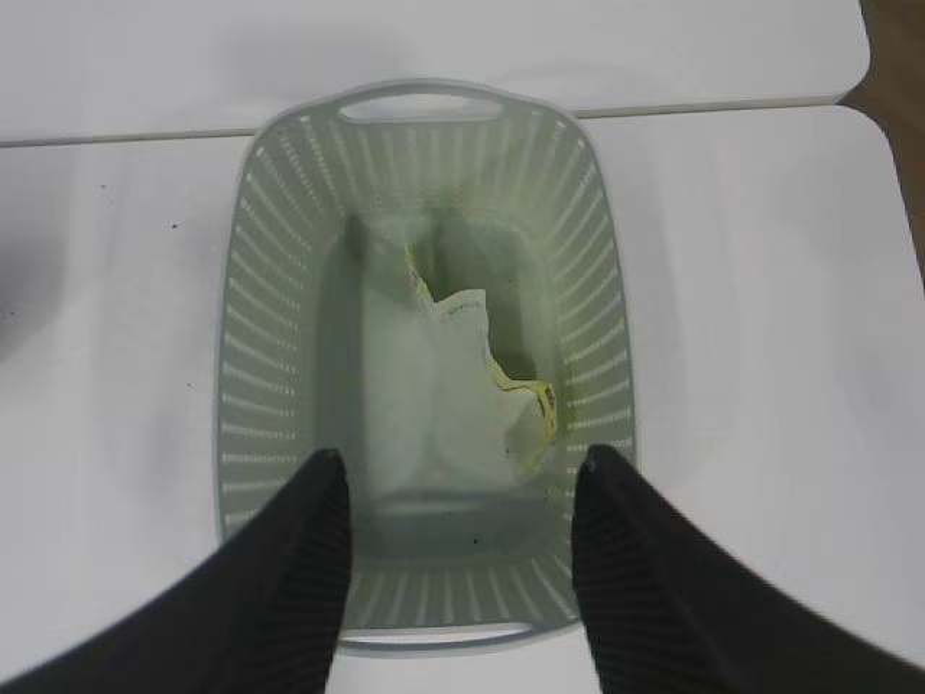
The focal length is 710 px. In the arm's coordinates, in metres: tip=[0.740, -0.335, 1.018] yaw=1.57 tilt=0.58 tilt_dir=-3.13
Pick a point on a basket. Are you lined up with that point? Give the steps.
Basket: pixel (493, 181)
Going straight down, the gripper lands at: (453, 442)
Gap right in the picture ~ 0.020 m
Gap up in the picture ~ 0.125 m
Picture right, in the arm's axes = (cos(yaw), sin(yaw)) = (cos(1.57), sin(1.57)) = (0.001, 1.000)
Picture up, in the arm's axes = (-sin(yaw), cos(yaw)) = (-1.000, 0.001)
Move = gap right * picture right + gap up * picture up = 0.020 * (0.001, 1.000) + 0.125 * (-1.000, 0.001) = (-0.125, 0.020) m
Target = tip + move = (0.740, -0.335) + (-0.125, 0.020) = (0.615, -0.315) m
Distance to move = sqrt((-0.125)**2 + 0.020**2) = 0.127 m
Lined up (within 0.02 m)? 0.127 >= 0.02, so no
